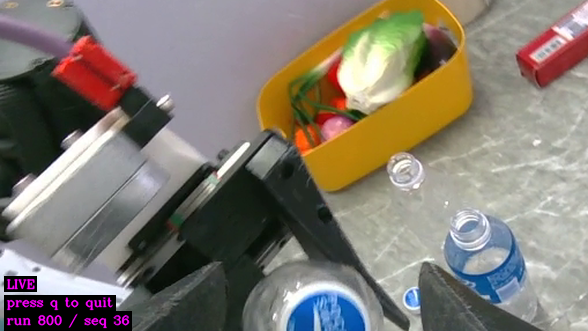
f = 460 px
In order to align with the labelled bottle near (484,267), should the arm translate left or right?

right

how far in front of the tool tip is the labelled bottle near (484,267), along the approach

approximately 5.2 in

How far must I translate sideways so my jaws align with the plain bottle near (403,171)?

2.6 in right

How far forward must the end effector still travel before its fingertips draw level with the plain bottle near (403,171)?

approximately 8.7 in

